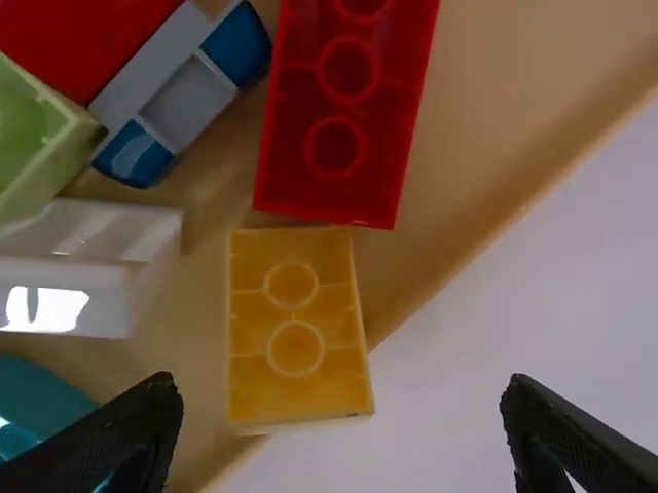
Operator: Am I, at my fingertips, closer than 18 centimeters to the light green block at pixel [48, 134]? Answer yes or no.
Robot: yes
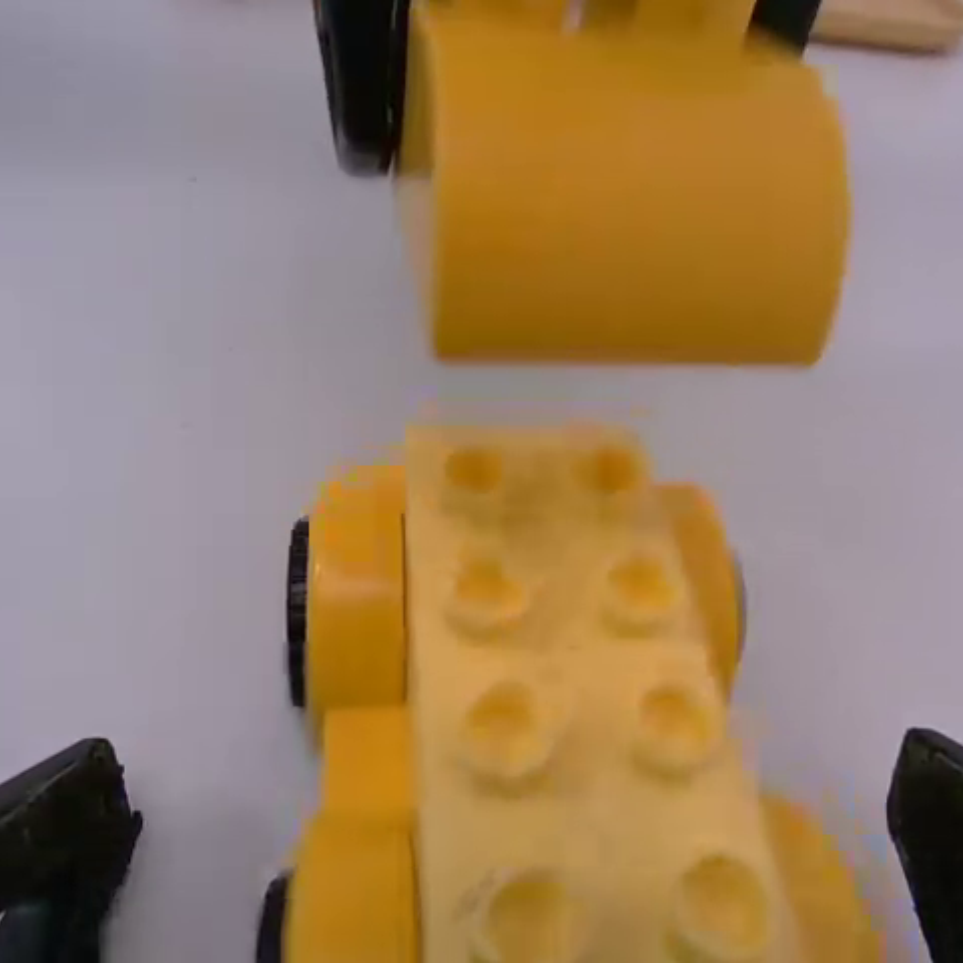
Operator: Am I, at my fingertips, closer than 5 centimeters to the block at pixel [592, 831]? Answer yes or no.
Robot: yes
